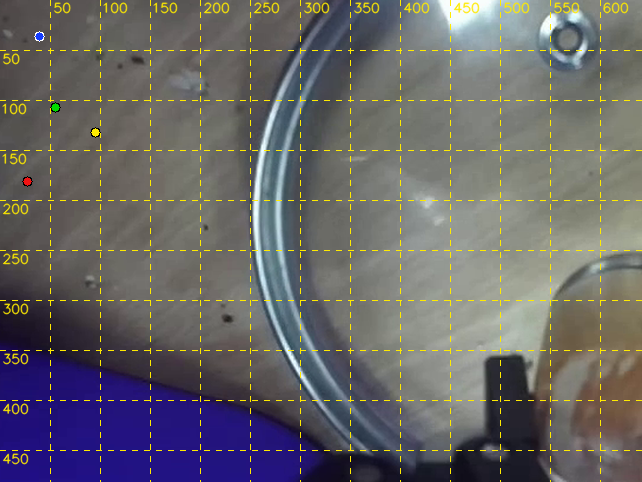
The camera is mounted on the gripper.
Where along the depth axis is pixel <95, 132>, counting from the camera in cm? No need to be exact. 22
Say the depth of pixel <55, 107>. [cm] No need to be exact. 22
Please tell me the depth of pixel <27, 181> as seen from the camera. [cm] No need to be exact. 24
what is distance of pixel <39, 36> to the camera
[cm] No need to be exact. 21
